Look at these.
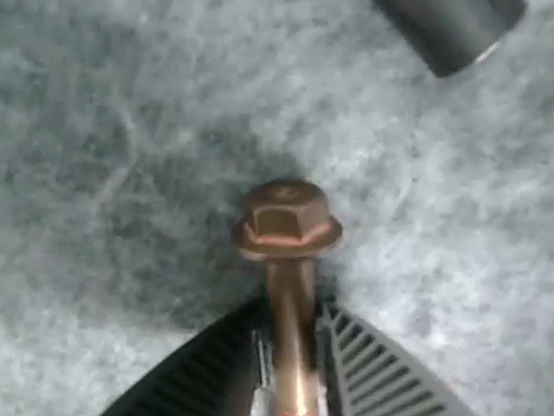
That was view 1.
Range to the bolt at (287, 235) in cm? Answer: From the viewpoint of this photo, the bolt at (287, 235) is 10.3 cm away.
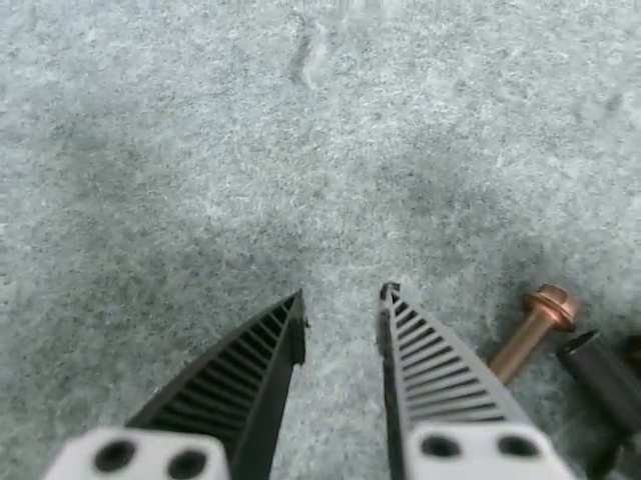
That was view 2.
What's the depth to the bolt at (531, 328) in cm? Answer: The bolt at (531, 328) appears at a camera distance of 16.4 cm.
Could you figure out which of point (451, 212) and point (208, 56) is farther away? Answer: Measured from the camera, the farther of point (451, 212) and point (208, 56) is point (208, 56).
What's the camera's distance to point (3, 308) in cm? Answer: The camera's distance to point (3, 308) comes out to 17.8 cm.
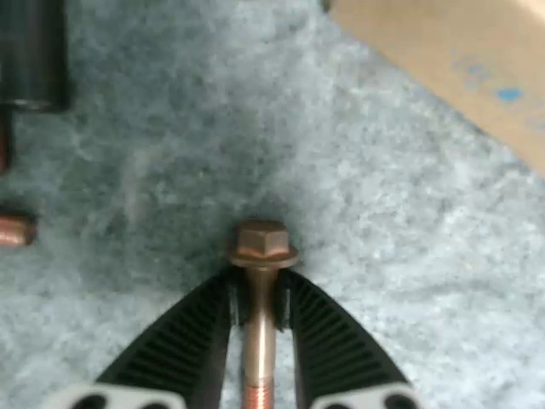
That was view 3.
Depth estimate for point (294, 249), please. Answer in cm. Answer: In camera coordinates, point (294, 249) has a depth of 11.0 cm.
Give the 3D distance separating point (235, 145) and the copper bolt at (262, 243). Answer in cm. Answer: A straight line from point (235, 145) to the copper bolt at (262, 243) would be 3.0 cm long.
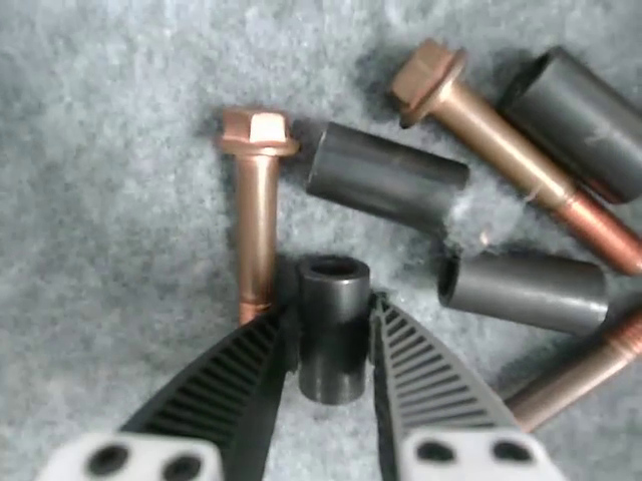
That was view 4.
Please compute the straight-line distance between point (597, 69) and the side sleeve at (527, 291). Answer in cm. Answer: distance from point (597, 69) to the side sleeve at (527, 291) is roughly 5.2 cm
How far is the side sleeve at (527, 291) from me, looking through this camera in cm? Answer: The scene depth at the side sleeve at (527, 291) is 10.2 cm.
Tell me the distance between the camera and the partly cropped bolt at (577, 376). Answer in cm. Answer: The scene depth at the partly cropped bolt at (577, 376) is 11.4 cm.
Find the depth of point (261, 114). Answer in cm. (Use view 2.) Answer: The camera's distance to point (261, 114) comes out to 21.4 cm.
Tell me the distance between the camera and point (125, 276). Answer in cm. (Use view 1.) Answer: From where the picture was taken, point (125, 276) is about 11.4 cm away.
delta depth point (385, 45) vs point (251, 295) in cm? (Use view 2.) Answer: From the camera, point (385, 45) is more distant than point (251, 295) by 5.1 cm.
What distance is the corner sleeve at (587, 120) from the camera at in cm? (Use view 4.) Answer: The camera's distance to the corner sleeve at (587, 120) comes out to 9.3 cm.
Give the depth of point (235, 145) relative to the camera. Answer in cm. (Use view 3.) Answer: The camera is separated from point (235, 145) by 11.1 cm.
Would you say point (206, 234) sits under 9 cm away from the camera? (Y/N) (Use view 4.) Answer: N
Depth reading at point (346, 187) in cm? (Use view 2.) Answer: From where the picture was taken, point (346, 187) is about 19.9 cm away.
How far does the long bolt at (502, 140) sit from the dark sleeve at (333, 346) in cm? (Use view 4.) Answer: In the real scene, the dark sleeve at (333, 346) and the long bolt at (502, 140) are separated by 6.0 cm, point to point.
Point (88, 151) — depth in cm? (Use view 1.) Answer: The distance between the lens and point (88, 151) is 10.6 cm.
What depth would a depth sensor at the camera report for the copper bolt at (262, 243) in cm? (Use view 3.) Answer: Relative to the camera, the copper bolt at (262, 243) sits at a depth of 10.2 cm.
